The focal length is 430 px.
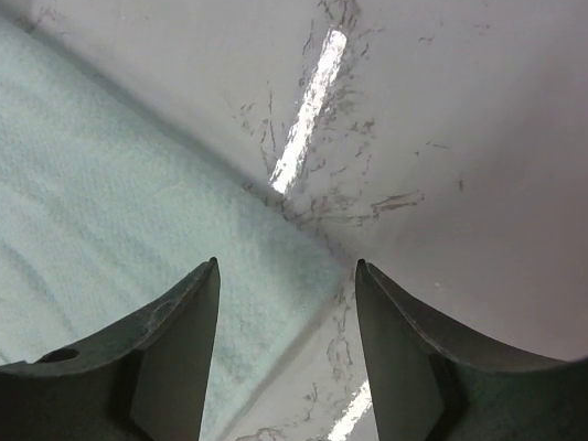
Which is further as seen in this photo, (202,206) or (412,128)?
(202,206)

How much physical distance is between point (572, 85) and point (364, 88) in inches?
2.32

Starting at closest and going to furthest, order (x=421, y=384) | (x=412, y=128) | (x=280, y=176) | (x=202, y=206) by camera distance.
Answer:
(x=421, y=384) → (x=412, y=128) → (x=280, y=176) → (x=202, y=206)

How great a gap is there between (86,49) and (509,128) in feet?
0.576

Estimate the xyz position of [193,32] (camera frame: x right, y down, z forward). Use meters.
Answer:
(-0.038, -0.072, 0.163)

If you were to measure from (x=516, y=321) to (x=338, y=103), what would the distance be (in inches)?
3.75

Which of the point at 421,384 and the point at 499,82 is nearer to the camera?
the point at 421,384

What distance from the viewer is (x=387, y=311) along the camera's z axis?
0.340 ft

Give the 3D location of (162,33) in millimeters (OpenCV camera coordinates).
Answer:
(-52, -74, 169)

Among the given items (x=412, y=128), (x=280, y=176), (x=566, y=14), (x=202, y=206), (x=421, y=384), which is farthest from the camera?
(x=202, y=206)

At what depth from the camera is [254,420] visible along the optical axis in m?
0.219

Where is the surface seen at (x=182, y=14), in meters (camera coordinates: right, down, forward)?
(-0.043, -0.079, 0.163)

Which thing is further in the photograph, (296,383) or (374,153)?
(296,383)

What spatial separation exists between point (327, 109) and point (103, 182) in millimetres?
124

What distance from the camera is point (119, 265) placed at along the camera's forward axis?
0.743ft

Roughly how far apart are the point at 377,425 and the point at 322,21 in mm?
125

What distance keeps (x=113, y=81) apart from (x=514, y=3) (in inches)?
6.22

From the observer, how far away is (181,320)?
10.1 centimetres

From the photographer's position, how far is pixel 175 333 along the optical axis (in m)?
0.096

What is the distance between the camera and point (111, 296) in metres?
0.238

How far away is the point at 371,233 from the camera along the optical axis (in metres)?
0.158

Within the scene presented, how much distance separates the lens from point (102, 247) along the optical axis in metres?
0.228

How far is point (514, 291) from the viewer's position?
0.466 feet
